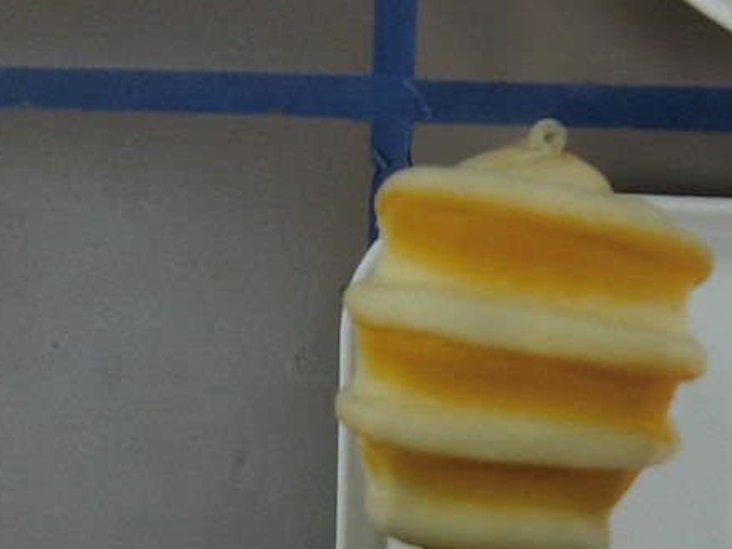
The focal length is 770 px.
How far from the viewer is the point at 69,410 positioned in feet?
0.69

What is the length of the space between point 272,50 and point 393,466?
109 mm

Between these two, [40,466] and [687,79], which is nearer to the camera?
[687,79]

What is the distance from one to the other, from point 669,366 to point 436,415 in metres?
0.04

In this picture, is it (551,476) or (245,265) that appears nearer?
(551,476)

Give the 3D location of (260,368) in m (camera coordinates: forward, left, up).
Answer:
(0.200, 0.027, -0.024)

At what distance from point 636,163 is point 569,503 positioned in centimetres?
9.0

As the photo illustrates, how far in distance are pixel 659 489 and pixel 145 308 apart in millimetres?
137

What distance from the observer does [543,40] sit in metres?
0.18

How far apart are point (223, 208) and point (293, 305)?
0.03 meters

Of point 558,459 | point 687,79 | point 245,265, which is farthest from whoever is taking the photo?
point 245,265

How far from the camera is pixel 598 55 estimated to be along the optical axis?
0.18 m

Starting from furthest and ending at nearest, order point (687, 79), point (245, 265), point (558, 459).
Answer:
point (245, 265), point (687, 79), point (558, 459)

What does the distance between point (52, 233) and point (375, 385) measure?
0.12 m

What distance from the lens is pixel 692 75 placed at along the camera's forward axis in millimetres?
173

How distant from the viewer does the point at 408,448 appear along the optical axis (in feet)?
0.39

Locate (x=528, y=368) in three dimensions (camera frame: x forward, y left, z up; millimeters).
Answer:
(118, -25, -15)

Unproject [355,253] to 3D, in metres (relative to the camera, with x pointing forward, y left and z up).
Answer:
(0.191, 0.003, 0.005)

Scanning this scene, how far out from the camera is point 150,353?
20.4 cm

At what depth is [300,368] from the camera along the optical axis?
0.649ft

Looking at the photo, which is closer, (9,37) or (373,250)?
(373,250)

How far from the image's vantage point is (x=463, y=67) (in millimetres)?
181

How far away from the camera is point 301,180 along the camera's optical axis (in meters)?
0.19
